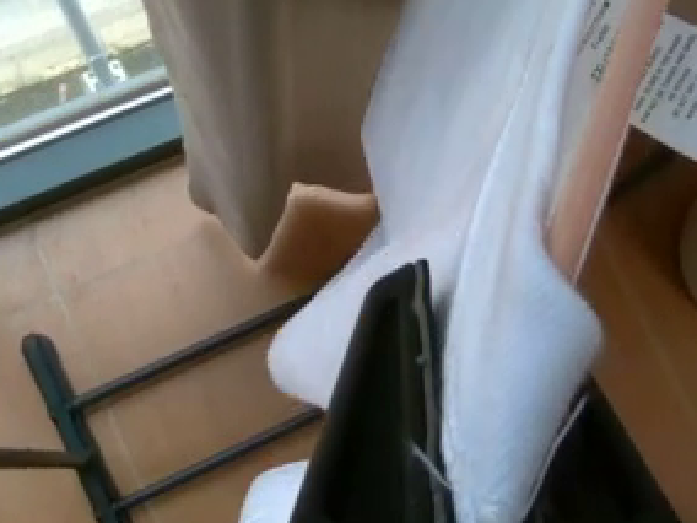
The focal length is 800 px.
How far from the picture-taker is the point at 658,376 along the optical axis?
1.272 metres

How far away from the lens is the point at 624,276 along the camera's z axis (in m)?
1.325

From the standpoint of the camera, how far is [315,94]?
0.902 meters

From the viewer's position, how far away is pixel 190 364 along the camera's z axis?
121.7 cm

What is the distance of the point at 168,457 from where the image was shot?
46.31 inches

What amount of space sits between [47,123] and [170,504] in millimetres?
598

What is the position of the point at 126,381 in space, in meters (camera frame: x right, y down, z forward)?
(-0.328, 0.181, 1.189)

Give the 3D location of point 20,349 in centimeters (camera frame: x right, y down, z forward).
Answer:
(-48.9, 13.5, 120.9)

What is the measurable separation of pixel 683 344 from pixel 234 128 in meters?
0.871

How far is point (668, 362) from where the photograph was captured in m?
1.281

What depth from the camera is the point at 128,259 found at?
1256mm

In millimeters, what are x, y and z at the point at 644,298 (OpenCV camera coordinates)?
(500, 63, 1313)

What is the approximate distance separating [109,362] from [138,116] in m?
0.380

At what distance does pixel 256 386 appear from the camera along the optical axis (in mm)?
1210

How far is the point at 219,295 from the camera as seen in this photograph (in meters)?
1.243
